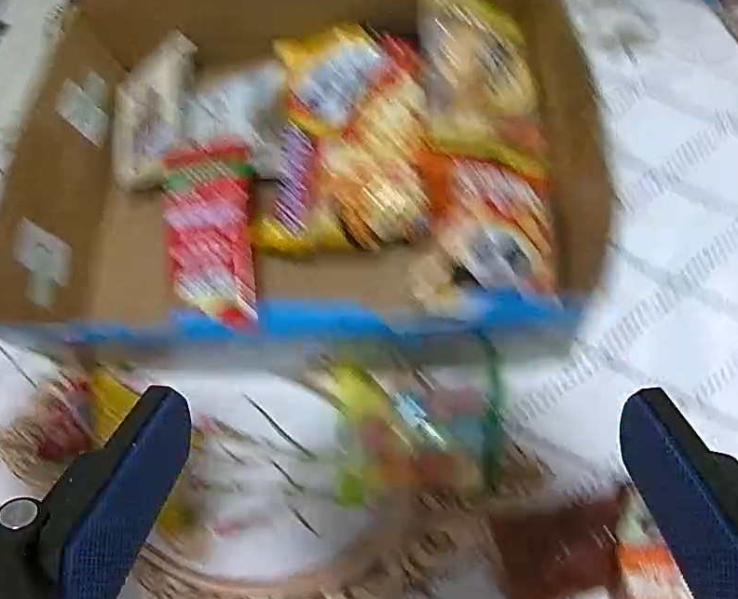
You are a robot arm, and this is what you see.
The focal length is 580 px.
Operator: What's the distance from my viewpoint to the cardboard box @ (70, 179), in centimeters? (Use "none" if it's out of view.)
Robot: The depth of the cardboard box @ (70, 179) is 37.8 cm.
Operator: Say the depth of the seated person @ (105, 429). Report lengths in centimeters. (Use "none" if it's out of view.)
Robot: none
